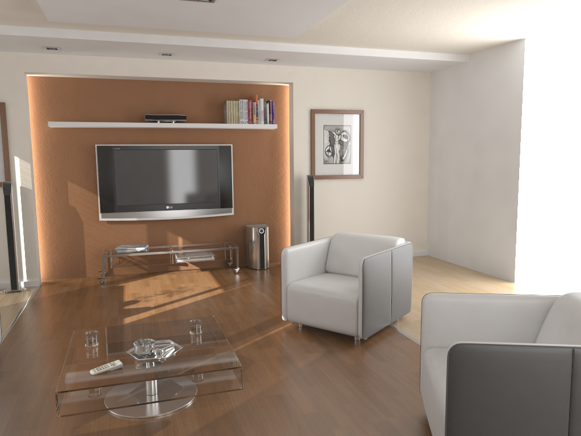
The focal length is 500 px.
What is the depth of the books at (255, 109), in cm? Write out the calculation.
Edges: (255, 94), (255, 123)
Real span: about 35.7 cm
Apparent span = 123 - 94 = 29 px
Distance from the camera = focal length * real span / apparent span = 500 * 35.7 / 29 = 615.5 cm
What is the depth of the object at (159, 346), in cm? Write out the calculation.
Edges: (127, 352), (182, 348)
Real span: about 31.7 cm
Apparent span = sqrt((182 - 127)^2 + (352 - 348)^2) = 55 px
Distance from the camera = focal length * real span / apparent span = 500 * 31.7 / 55 = 288.2 cm
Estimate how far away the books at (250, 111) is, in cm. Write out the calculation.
Edges: (250, 99), (250, 123)
Real span: about 30.4 cm
Apparent span = 123 - 99 = 24 px
Distance from the camera = focal length * real span / apparent span = 500 * 30.4 / 24 = 633.3 cm
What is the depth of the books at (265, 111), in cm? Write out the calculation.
Edges: (265, 102), (265, 123)
Real span: about 26.8 cm
Apparent span = 123 - 102 = 21 px
Distance from the camera = focal length * real span / apparent span = 500 * 26.8 / 21 = 638.1 cm
